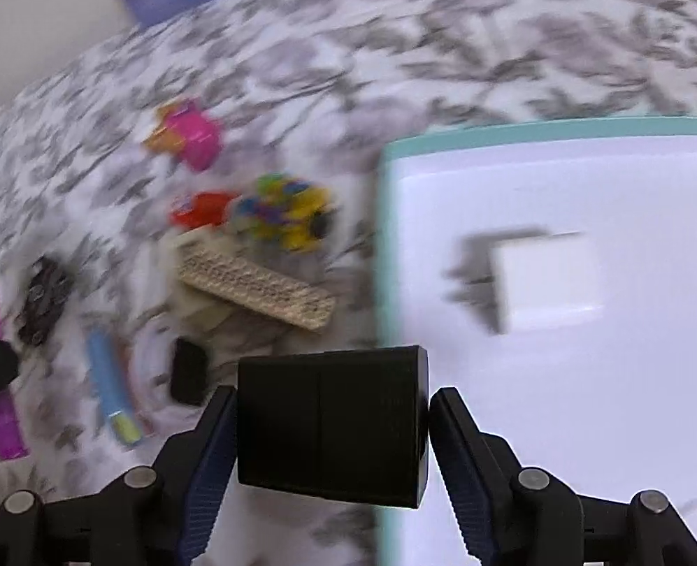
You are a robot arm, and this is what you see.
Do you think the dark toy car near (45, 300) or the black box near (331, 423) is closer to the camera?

The black box

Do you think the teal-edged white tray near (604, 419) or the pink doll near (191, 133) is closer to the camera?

The teal-edged white tray

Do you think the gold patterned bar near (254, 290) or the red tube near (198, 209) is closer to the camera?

The gold patterned bar

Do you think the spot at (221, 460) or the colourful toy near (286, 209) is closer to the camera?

The spot at (221, 460)

